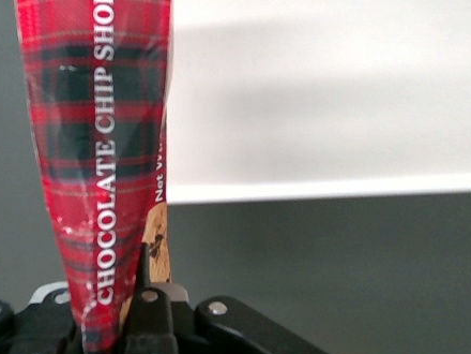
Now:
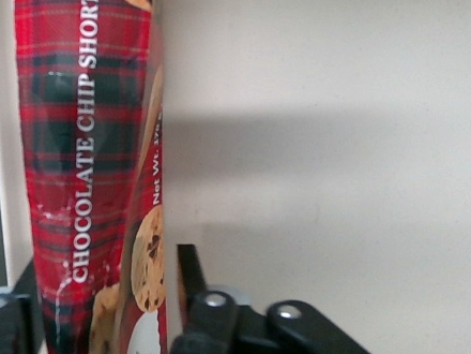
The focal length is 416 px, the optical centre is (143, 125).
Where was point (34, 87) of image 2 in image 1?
moved
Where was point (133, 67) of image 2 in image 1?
moved
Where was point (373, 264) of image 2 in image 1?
[284, 91]
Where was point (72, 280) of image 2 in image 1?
moved
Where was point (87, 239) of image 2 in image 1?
moved
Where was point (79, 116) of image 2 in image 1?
moved
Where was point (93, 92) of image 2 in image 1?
moved
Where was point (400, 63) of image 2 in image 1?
out of view
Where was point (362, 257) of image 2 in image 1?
[278, 87]
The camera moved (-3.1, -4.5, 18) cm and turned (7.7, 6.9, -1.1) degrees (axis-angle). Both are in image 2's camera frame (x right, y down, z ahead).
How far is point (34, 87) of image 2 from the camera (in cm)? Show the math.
In image 1: it moved, so can't triangulate
Estimated depth ≈ 10.2 cm
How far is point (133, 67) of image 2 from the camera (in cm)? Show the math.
In image 1: it moved, so can't triangulate
Estimated depth ≈ 10.4 cm
